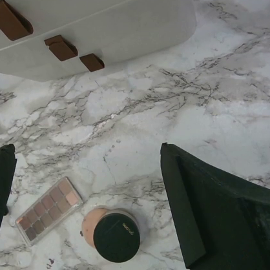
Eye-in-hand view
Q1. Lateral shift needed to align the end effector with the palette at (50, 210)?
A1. 0.073 metres left

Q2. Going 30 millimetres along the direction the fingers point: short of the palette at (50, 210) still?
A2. Yes

